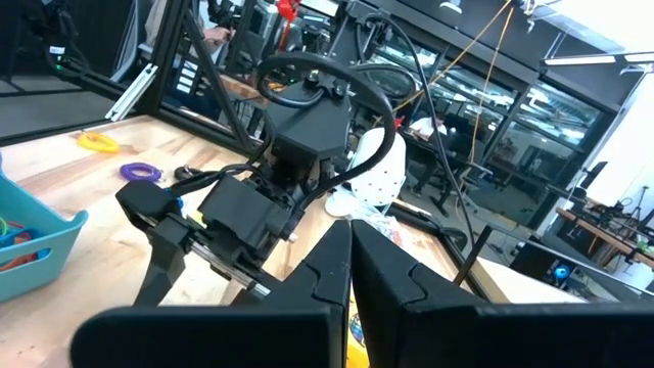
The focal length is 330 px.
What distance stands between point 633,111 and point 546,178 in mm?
1099

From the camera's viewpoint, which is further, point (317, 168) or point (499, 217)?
point (499, 217)

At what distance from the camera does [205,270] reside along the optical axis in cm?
35.9

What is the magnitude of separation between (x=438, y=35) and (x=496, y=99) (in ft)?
3.379

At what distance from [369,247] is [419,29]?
4.322 metres

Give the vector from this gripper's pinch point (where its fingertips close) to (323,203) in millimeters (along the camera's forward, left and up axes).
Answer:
(580, 15, -29)

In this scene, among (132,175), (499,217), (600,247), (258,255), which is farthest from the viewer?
(499,217)

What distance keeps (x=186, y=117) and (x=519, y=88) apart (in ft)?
13.825

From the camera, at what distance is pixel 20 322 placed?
0.755 ft

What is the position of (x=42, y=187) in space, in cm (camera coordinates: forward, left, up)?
(36.8, 31.8, -0.8)

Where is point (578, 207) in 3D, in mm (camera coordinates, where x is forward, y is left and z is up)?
(3425, -2643, -274)

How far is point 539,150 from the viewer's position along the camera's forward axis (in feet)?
13.335

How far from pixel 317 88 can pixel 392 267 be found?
208mm

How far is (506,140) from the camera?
13.352ft

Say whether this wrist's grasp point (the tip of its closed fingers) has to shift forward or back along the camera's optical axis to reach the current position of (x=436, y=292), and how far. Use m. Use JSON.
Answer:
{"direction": "back", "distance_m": 0.047}

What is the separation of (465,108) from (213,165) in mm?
3982

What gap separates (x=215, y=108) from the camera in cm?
79.3

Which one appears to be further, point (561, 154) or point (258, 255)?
point (561, 154)

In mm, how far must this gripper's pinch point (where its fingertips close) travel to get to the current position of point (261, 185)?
150

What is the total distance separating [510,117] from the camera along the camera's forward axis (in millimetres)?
3988

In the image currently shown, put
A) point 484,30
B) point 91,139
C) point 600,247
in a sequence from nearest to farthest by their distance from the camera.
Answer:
point 91,139 → point 600,247 → point 484,30

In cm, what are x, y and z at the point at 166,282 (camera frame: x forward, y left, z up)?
(24.7, 12.0, -7.6)

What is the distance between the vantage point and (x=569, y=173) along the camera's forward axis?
4.095m

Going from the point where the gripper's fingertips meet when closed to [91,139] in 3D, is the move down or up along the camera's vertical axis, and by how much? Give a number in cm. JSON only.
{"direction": "up", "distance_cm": 8.2}

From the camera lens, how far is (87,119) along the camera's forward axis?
22.58 inches

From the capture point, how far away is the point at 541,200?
4.208 m
